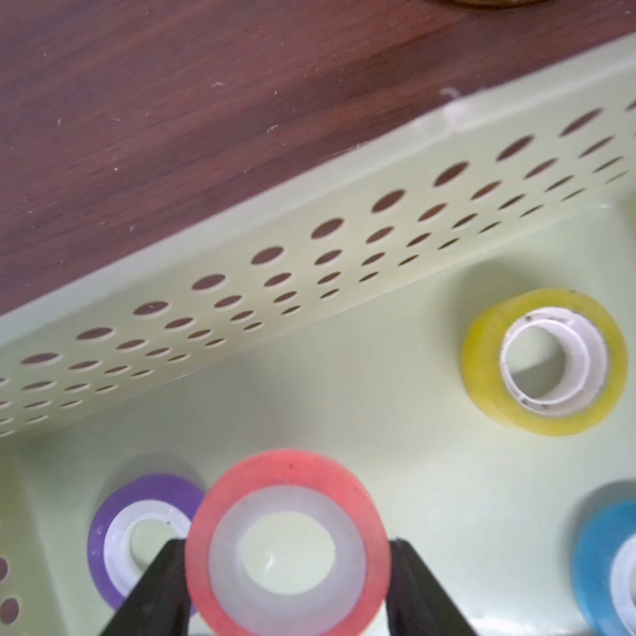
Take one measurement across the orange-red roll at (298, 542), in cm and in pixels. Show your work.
True size ≈ 4.6 cm
Edge pixels: (186, 542), (388, 542)
Apparent size = 388 − 186 = 202 px
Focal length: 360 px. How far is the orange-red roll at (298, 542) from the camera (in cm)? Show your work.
Distance = focal length × true size / apparent size = 360 × 4.6 / 202 = 8.2 cm
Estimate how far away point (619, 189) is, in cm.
13.3
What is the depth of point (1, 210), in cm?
17.6
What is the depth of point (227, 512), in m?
0.082
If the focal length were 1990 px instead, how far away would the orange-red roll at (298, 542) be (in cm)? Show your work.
Distance = focal length × true size / apparent size = 1990 × 4.6 / 202 = 45.3 cm
